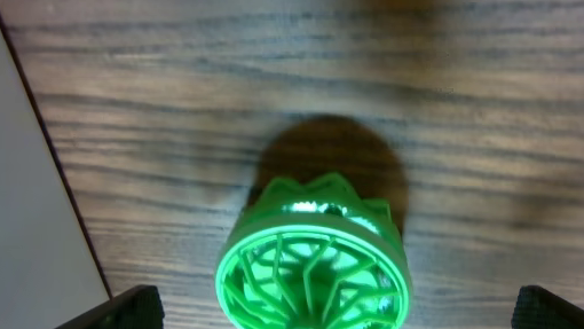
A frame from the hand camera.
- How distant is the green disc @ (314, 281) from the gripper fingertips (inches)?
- 0.4 inches
